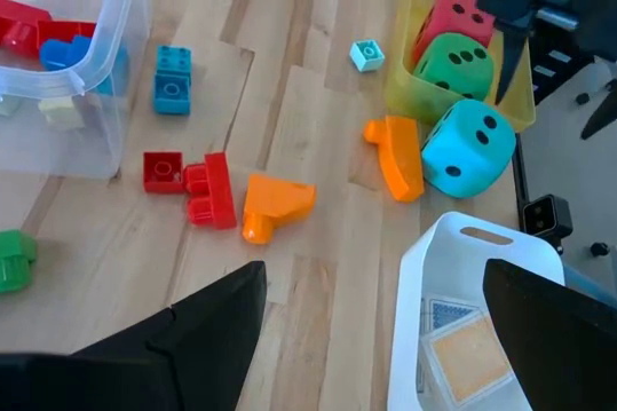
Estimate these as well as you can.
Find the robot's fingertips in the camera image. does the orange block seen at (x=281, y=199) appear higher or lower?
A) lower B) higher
B
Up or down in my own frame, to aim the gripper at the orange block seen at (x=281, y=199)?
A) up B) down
B
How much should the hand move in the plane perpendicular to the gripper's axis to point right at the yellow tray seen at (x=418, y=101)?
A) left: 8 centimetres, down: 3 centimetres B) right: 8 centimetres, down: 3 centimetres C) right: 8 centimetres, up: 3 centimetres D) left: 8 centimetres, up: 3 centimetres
C
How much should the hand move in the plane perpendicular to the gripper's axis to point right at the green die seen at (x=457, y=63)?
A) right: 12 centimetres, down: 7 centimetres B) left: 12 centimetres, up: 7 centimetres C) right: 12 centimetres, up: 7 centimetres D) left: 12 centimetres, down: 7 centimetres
C
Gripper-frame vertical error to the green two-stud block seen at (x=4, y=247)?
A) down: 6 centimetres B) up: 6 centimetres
A
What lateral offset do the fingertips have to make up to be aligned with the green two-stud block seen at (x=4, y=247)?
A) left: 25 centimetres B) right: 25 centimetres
A
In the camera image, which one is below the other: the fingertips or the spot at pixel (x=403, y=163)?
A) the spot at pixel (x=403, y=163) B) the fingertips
B
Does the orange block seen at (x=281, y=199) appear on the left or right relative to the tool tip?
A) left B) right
A
